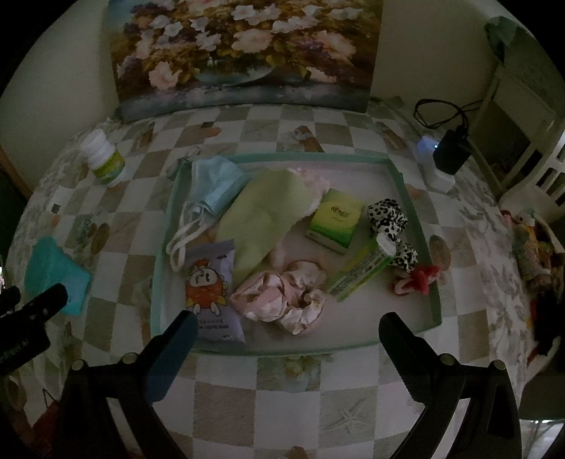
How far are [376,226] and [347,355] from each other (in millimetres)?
130

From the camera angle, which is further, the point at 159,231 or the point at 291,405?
the point at 159,231

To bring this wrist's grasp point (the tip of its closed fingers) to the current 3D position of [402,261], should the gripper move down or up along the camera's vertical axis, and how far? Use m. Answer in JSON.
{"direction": "up", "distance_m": 0.024}

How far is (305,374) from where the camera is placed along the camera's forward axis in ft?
0.59

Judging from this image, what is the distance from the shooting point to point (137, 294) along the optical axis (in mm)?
206

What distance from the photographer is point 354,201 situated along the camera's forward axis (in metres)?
0.23

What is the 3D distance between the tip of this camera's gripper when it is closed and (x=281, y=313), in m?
0.05

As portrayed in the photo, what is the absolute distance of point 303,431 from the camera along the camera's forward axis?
152mm

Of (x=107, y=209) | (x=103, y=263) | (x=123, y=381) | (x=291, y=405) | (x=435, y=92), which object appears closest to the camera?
(x=123, y=381)

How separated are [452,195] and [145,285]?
1.557ft

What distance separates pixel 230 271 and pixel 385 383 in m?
0.19

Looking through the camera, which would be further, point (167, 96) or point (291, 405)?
point (167, 96)

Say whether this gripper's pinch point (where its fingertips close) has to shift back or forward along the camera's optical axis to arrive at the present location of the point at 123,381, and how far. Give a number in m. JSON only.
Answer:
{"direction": "back", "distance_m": 0.080}

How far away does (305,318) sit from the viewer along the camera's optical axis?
7.07 inches

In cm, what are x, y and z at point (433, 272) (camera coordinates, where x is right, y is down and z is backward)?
(14.9, 2.5, -18.3)

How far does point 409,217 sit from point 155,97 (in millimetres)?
545

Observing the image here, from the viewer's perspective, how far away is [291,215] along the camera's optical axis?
0.641 ft

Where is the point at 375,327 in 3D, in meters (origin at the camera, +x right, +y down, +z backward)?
(0.090, 0.079, -0.195)

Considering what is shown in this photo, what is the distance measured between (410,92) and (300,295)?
1.751ft

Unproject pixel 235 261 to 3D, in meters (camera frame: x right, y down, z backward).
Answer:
(-0.045, 0.012, -0.190)

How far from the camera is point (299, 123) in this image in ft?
1.08

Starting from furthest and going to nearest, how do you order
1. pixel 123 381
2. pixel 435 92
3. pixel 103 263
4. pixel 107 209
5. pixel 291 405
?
pixel 435 92
pixel 107 209
pixel 103 263
pixel 291 405
pixel 123 381

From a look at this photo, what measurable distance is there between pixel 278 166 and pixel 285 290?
16.5 centimetres

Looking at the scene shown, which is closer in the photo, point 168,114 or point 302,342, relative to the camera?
point 302,342

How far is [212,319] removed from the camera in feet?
0.56

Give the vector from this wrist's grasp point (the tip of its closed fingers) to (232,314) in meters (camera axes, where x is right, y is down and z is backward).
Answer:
(-0.046, 0.018, -0.041)

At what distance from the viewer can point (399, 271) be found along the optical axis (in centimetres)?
19.8
